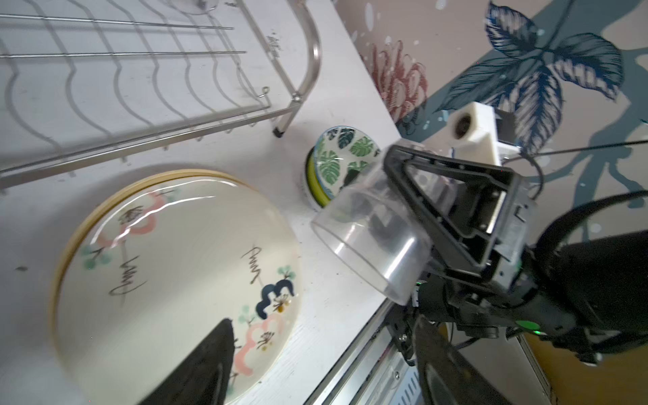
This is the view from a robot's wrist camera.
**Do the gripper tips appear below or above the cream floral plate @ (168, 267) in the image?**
below

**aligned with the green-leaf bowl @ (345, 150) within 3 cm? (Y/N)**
N

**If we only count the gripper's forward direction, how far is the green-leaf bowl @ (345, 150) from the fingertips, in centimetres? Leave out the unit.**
29

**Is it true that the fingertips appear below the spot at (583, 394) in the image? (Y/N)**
N

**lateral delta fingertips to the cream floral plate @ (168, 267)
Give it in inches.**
6 to the left

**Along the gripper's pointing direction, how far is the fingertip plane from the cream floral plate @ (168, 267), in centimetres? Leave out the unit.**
10

